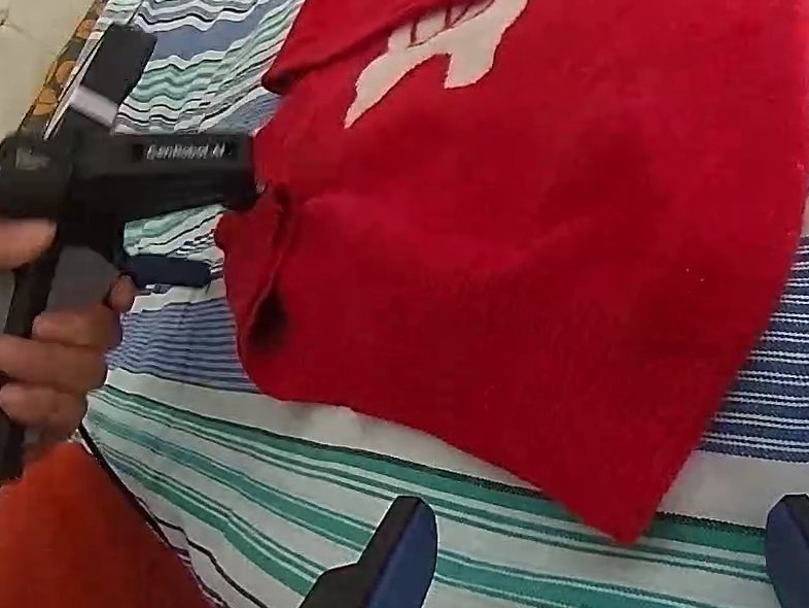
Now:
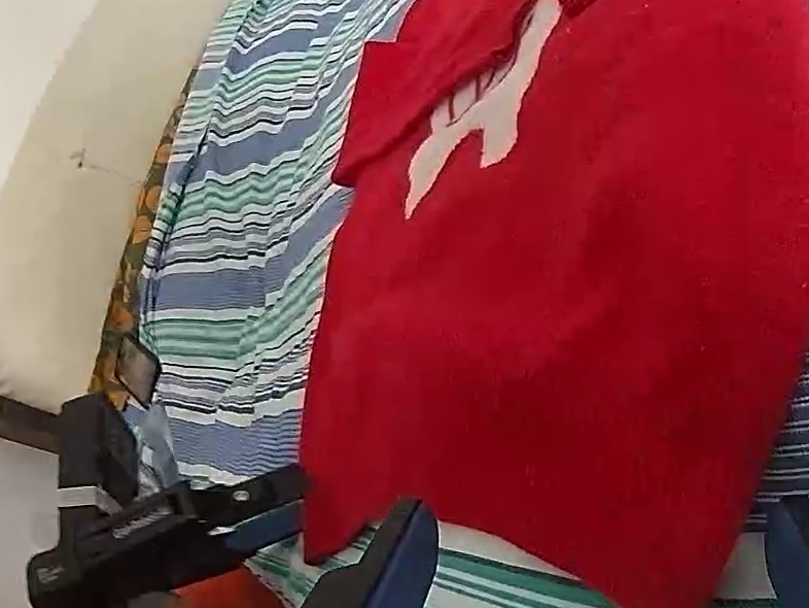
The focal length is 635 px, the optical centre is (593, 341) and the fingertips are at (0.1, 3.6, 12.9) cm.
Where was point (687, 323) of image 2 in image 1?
[666, 256]
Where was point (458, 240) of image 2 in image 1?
[410, 153]
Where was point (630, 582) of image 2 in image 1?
[582, 489]
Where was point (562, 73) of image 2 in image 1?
[550, 20]
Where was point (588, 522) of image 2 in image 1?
[539, 430]
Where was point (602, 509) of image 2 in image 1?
[557, 418]
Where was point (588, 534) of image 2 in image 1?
[536, 443]
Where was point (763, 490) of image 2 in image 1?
[723, 410]
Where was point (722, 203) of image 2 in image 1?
[712, 161]
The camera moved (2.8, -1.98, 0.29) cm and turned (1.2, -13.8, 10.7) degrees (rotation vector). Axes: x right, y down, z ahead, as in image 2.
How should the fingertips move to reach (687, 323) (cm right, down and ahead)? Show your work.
Same point in image 1: (666, 256)
Lens distortion: small
Corrected for the turn = (666, 256) rotated by (-1.2, 13.8, -10.7) degrees = (810, 238)
Shift in x = 810 − 687 = 123 px
Pixels from centre = 810 − 593 = 217 px
Depth = (focal length × move right − pixels from centre × move ahead) ÷ shift = (635 × 2.8 − 217 × 0.29) ÷ 123 = (1778 − 62.93) ÷ 123 = 1715.07 ÷ 123 = 13.9 cm
Right of the camera = (x − centre x) × depth ÷ focal length = (687 − 593) × 13.9 ÷ 635 = 2.1 cm
Down from the camera = (y − centre y) × depth ÷ focal length = (323 − 341) × 13.9 ÷ 635 = -0.4 cm
From the fingertips = (right, down, depth) − fingertips = (2.1, -0.4, 13.9) − (0.1, 3.6, 12.9) = (2.0, -4.0, 1.0) cm
Would the fingertips close on that exact spot? no
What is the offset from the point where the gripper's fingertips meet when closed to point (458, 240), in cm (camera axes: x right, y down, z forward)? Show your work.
Same point in image 1: (410, 153)
Lens distortion: too large to triangulate
Depth by eye ≈ 25.6 cm
Right of the camera ≈ -5.6 cm
Down from the camera ≈ -4.1 cm
From the fingertips = (right, down, depth) − fingertips = (-5.6, -4.1, 25.6) − (0.1, 3.6, 12.9) = (-5.7, -7.7, 12.7) cm
Would the fingertips close on that exact spot? no
